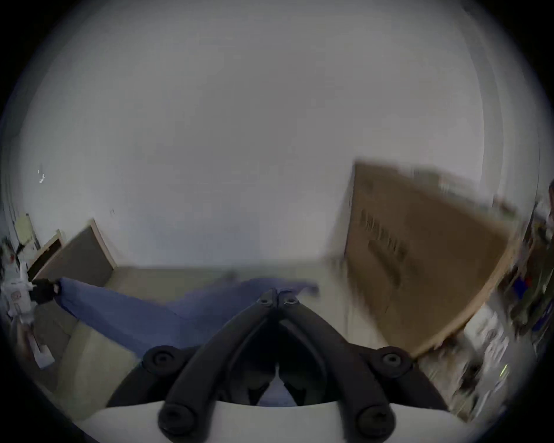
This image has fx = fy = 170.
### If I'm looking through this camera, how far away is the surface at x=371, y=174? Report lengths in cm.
49.6cm.

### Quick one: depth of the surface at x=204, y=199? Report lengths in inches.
24.8in.

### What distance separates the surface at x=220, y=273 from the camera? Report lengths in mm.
721mm.

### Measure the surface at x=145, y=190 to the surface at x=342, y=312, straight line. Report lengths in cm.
93.6cm.

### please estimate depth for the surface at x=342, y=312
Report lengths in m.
0.487m.

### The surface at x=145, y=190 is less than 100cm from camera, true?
Yes.

